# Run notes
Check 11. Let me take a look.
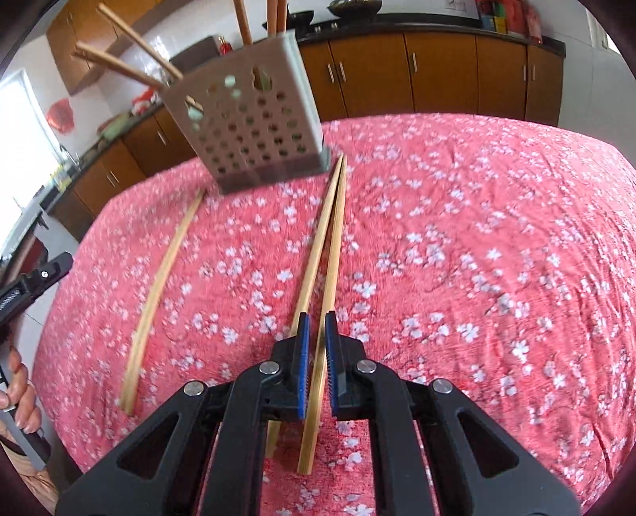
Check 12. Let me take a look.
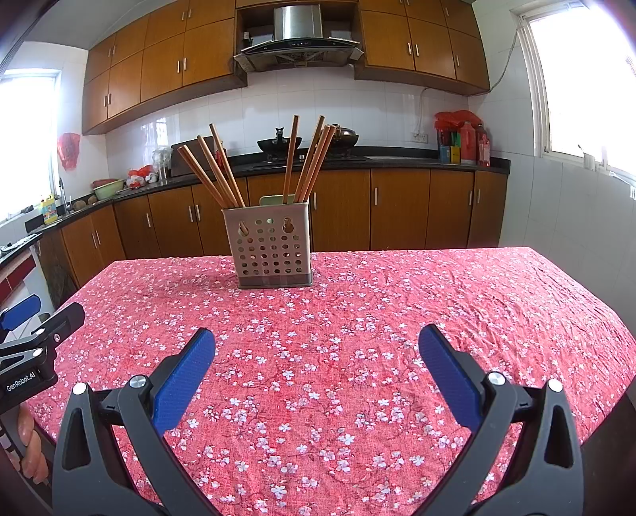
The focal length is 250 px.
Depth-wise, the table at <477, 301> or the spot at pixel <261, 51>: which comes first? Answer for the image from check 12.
The table at <477, 301>.
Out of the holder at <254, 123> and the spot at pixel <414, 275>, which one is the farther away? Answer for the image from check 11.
The holder at <254, 123>.
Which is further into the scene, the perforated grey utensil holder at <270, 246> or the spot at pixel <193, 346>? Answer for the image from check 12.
The perforated grey utensil holder at <270, 246>.
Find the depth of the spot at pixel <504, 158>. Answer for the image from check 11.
19.3 cm.
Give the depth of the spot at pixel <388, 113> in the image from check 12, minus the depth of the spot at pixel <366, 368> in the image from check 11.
169.5 cm.
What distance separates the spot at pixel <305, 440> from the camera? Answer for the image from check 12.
17.4 cm.
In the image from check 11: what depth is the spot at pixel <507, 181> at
17.3 cm.
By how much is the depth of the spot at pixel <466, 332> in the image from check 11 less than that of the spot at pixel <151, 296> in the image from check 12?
27.4 cm.
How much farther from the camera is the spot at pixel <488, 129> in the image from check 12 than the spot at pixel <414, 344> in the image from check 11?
140.8 cm.
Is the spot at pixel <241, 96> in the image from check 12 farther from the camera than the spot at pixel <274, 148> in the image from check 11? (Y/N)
Y.
